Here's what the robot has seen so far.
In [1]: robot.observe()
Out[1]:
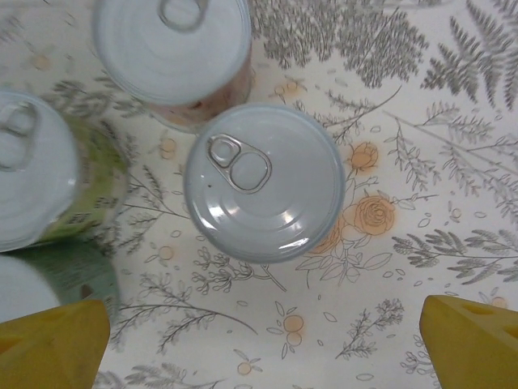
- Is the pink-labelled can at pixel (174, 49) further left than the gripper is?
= Yes.
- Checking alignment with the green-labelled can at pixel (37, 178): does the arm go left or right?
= left
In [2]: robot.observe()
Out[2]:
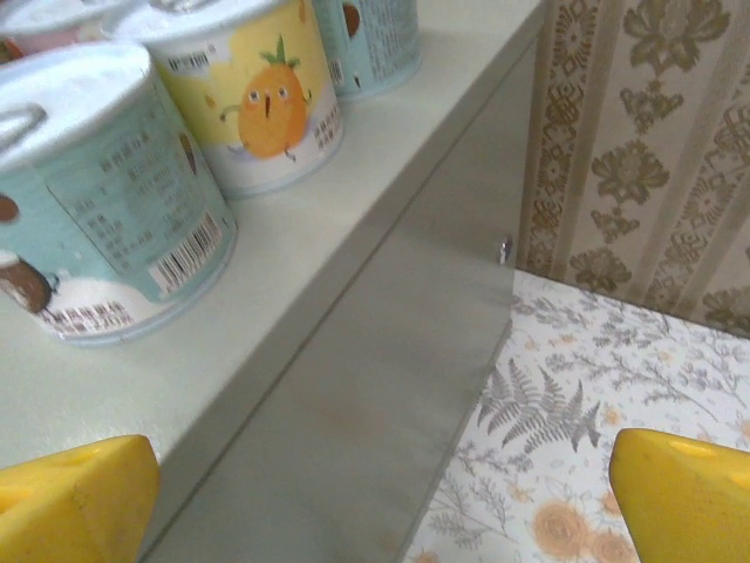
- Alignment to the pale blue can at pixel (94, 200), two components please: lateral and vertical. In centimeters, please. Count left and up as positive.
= (7.2, 4.2)
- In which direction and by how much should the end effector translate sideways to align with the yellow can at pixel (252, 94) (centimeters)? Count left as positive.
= 4.3
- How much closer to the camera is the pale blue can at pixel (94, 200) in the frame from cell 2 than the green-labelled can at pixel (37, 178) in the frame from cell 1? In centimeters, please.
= 2.9
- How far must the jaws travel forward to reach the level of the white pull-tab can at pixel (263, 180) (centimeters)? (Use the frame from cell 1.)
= 6.6
